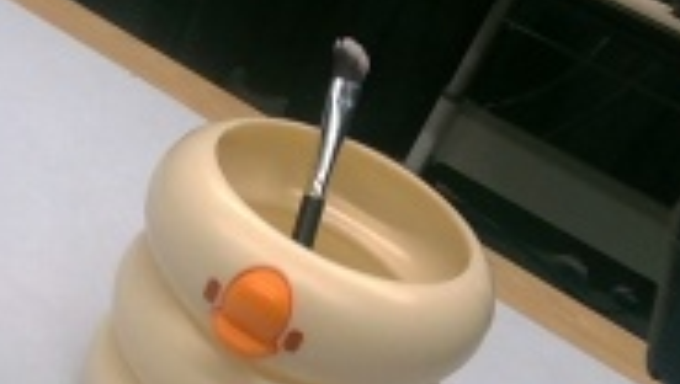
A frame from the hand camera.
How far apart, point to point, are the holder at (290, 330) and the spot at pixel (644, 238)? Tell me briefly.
66.3 inches or so.
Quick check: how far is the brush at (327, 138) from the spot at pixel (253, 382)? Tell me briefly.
They're about 3.2 inches apart.
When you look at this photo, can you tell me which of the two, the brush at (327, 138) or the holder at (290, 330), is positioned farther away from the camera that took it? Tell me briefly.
The more distant is the brush.
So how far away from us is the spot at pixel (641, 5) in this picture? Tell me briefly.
Its depth is about 49.2 inches.
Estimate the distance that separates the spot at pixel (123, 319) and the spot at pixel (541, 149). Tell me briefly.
Somewhere around 63.9 inches.
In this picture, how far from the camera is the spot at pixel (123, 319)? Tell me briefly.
Its depth is about 8.6 inches.
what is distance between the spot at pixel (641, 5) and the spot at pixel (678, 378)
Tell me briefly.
Just about 49.6 inches.
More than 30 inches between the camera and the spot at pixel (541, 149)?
Yep.
